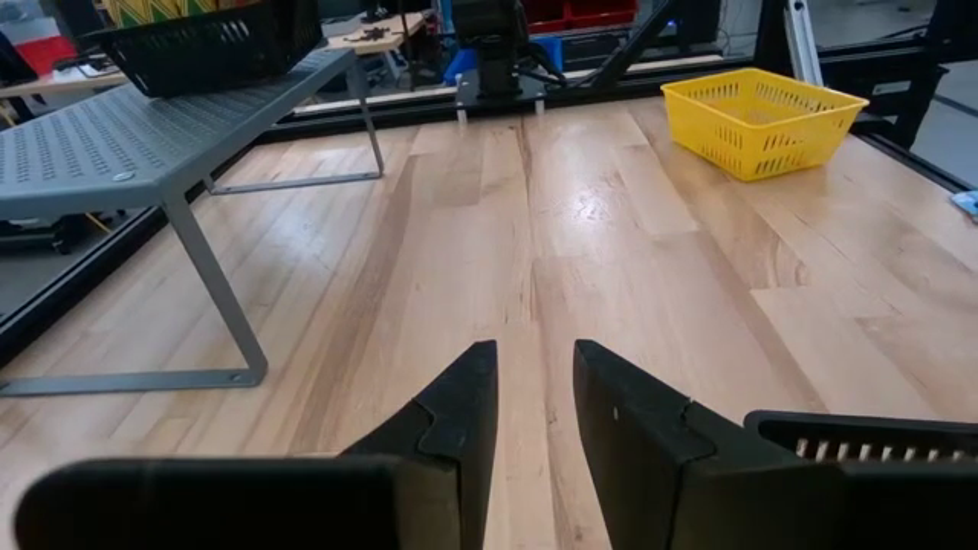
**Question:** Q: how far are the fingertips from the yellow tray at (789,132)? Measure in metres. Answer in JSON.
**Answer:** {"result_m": 0.413}

